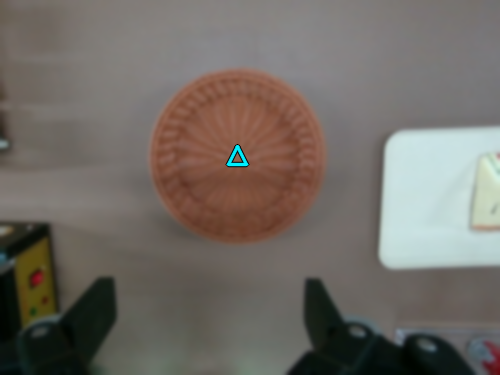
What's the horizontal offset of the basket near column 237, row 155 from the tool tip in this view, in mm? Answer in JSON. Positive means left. {"left_mm": -16}
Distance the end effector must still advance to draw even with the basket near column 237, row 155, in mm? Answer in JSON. {"answer_mm": 426}
